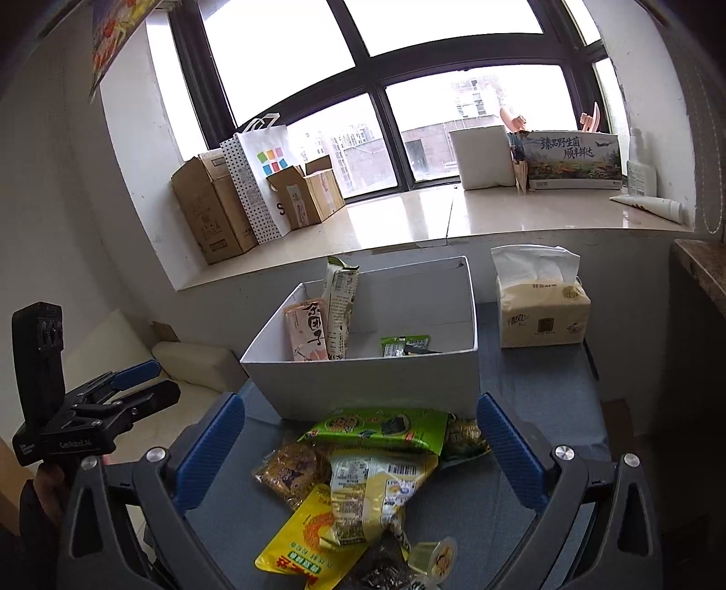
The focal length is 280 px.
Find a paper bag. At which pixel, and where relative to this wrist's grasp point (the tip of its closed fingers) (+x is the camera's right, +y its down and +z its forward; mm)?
(261,175), offset (-318, -491, 669)

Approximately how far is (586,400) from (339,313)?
0.367 m

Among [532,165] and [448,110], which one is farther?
[448,110]

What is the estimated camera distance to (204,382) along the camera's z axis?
3.147 ft

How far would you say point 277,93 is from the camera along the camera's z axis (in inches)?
33.71

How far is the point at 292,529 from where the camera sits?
218 millimetres

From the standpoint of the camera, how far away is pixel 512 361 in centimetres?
34.2

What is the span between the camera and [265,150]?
81.3 cm

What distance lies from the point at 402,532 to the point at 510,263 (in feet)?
1.134

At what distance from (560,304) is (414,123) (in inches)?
32.40

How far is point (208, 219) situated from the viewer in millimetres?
840

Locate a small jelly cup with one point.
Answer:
(438, 556)

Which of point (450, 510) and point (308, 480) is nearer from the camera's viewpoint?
point (450, 510)

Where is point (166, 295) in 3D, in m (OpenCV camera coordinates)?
(-0.739, -0.073, 0.895)

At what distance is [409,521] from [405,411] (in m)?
0.123

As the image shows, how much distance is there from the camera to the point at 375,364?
0.267 metres

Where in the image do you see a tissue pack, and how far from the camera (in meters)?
(542, 309), 0.307 meters

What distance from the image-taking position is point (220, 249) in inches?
35.74

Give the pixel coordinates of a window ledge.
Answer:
(409, 223)

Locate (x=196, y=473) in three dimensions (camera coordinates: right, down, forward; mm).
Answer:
(-50, 49, 66)
